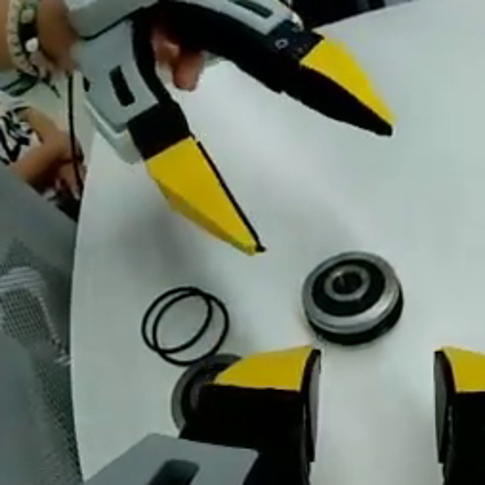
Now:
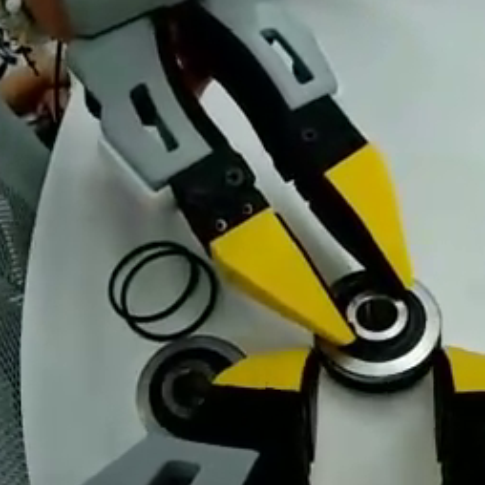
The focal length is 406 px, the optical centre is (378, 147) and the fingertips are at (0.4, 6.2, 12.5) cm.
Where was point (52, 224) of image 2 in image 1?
[87, 279]
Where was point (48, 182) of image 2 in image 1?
[79, 239]
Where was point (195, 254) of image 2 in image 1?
[209, 294]
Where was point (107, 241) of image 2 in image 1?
[137, 289]
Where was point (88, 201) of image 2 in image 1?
[116, 253]
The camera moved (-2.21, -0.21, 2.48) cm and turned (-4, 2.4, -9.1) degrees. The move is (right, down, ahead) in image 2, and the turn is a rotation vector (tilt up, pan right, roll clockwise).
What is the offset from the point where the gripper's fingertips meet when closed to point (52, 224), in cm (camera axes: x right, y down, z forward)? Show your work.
In image 1: (87, 279)
Lens distortion: too large to triangulate
Depth by eye ≈ 17.0 cm
Right of the camera ≈ -18.2 cm
Down from the camera ≈ 4.3 cm
From the fingertips = (right, down, depth) - fingertips = (-18.2, 4.3, 17.0) - (0.4, 6.2, 12.5) = (-18.6, -1.9, 4.5) cm
Would the fingertips close on that exact spot? no
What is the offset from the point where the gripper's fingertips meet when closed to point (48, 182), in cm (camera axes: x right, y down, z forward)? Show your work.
In image 1: (79, 239)
Lens distortion: too large to triangulate
Depth by eye ≈ 19.8 cm
Right of the camera ≈ -21.3 cm
Down from the camera ≈ 2.3 cm
From the fingertips = (right, down, depth) - fingertips = (-21.3, 2.3, 19.8) - (0.4, 6.2, 12.5) = (-21.7, -3.9, 7.3) cm
Would the fingertips close on that exact spot? no
